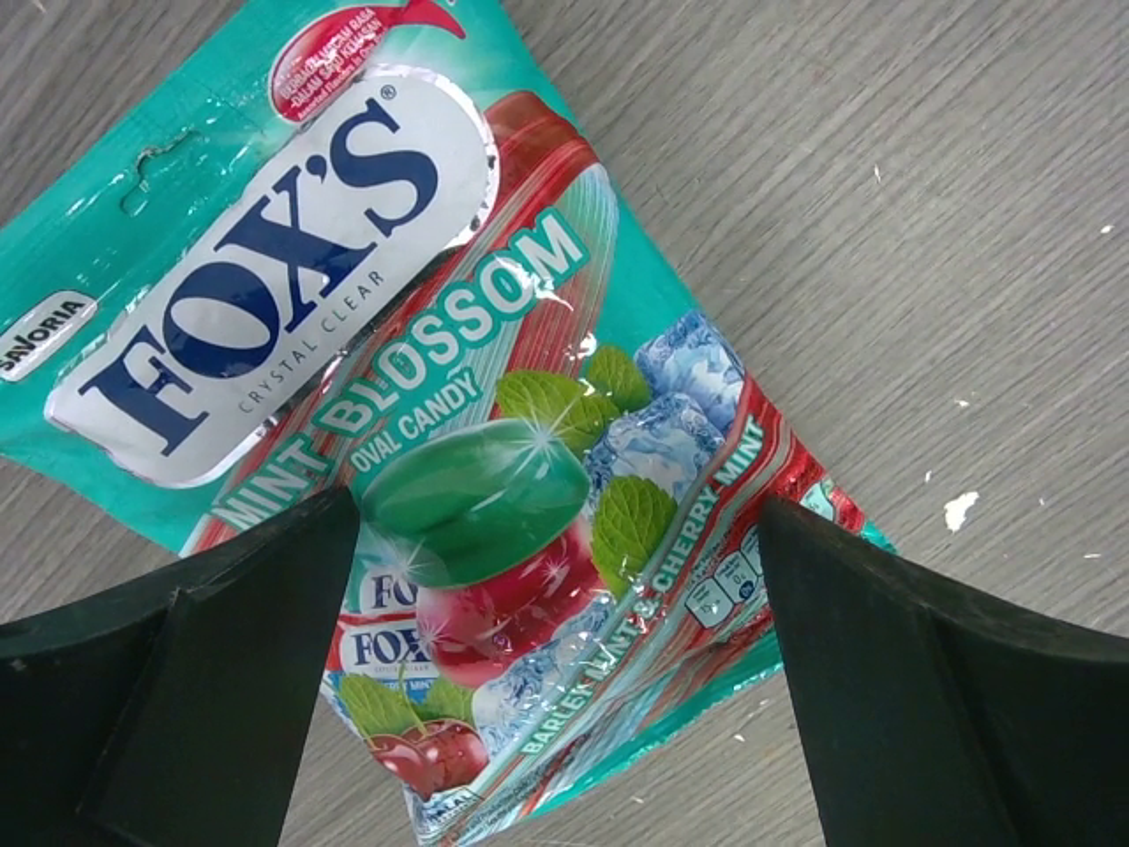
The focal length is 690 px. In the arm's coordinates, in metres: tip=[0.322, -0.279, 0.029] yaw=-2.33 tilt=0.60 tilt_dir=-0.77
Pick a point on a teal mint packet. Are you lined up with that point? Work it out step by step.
Teal mint packet: at (443, 443)
Where the gripper would land if lowered vertically: (554, 505)
Error right in the image ≈ -0.021 m
Error up in the image ≈ 0.018 m
Image right, in the arm's axes = (cos(yaw), sin(yaw)) = (cos(-2.33), sin(-2.33)) = (-0.688, -0.725)
Image up, in the arm's axes = (-sin(yaw), cos(yaw)) = (0.725, -0.688)
Move = error right × image right + error up × image up = -0.021 × (-0.688, -0.725) + 0.018 × (0.725, -0.688) = (0.027, 0.003) m
Goal = tip + move = (0.322, -0.279) + (0.027, 0.003) = (0.349, -0.276) m
Length of the move = √(0.027² + 0.003²) = 0.027 m
Lined up (within 0.02 m)? 0.027 ≥ 0.02, so no
